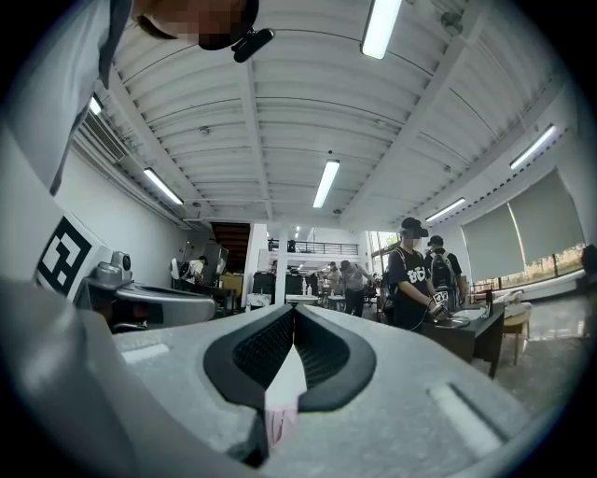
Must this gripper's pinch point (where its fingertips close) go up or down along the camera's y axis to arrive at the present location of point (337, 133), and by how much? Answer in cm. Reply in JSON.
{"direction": "up", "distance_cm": 137.5}

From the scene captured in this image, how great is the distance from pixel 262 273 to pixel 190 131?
10.643ft

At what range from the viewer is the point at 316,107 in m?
1.236

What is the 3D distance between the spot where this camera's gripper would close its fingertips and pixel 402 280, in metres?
1.225

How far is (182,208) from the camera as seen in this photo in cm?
330.6

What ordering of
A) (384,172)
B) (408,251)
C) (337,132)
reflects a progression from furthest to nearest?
(384,172)
(337,132)
(408,251)

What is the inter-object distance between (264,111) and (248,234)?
3476 millimetres

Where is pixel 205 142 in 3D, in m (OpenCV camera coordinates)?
(-1.314, -1.373, 1.616)

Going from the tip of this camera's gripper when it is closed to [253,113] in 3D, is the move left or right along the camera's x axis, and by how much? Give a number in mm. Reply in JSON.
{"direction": "left", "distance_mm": 457}

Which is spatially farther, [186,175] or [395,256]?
[186,175]

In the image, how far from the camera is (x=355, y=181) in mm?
2380

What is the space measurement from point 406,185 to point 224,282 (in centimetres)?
450.9

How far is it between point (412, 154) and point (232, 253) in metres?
5.329

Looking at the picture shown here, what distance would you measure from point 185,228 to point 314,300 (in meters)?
4.501

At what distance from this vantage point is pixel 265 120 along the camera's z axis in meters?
1.405

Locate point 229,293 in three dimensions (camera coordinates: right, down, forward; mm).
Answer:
(-1443, 1229, 2750)

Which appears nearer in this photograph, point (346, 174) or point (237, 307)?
point (346, 174)

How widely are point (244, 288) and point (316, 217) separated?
265.0 centimetres

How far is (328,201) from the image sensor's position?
10.047 ft

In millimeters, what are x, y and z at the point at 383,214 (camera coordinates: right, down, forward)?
(2385, -608, 3438)

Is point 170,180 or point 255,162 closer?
point 255,162

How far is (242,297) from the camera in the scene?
3.166 meters

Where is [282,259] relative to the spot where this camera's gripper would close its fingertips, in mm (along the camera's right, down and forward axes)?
(-326, 488, 3245)

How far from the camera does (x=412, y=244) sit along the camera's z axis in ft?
3.335

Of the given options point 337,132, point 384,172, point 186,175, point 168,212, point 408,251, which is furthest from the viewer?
point 168,212

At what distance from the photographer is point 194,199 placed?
2.617 metres

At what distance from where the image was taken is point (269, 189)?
2.765 m
